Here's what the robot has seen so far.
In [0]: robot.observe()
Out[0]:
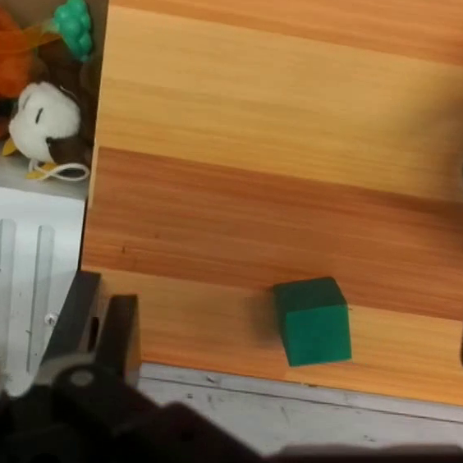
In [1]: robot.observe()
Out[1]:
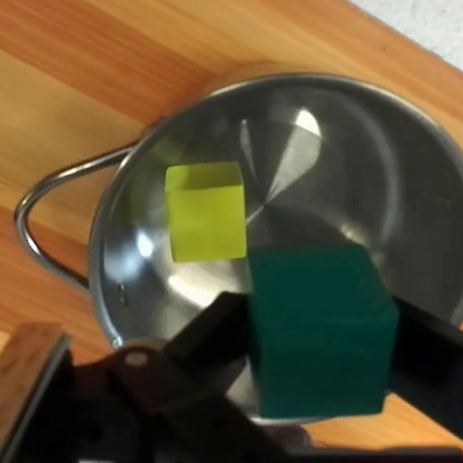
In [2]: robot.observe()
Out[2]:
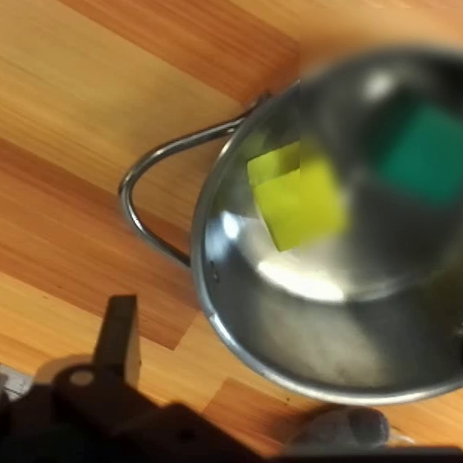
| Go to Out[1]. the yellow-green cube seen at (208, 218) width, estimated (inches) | 1.1 |
